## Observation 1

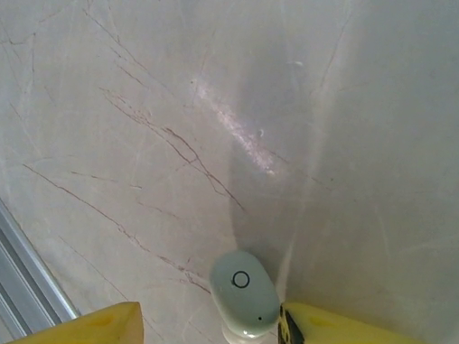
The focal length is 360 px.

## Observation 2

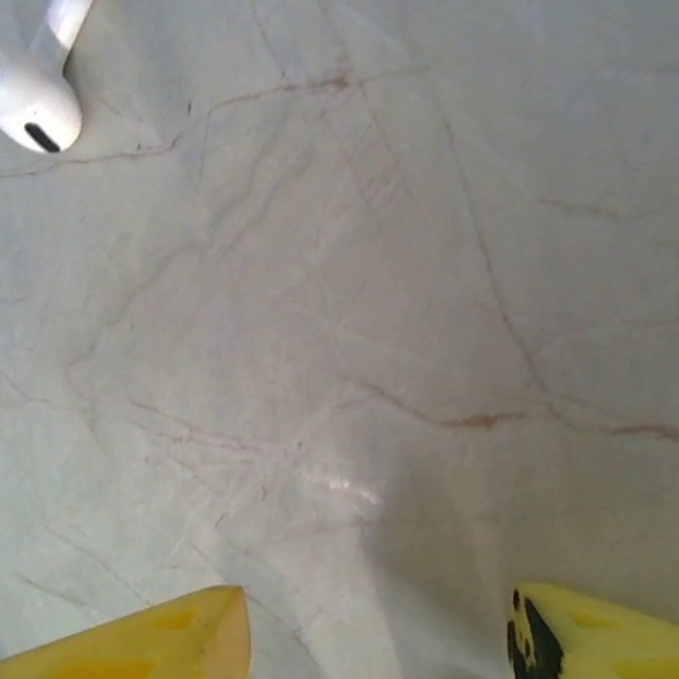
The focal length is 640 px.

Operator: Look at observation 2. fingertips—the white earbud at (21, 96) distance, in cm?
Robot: 10.7
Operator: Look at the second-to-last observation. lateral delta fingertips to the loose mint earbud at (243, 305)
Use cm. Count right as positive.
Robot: 0.8
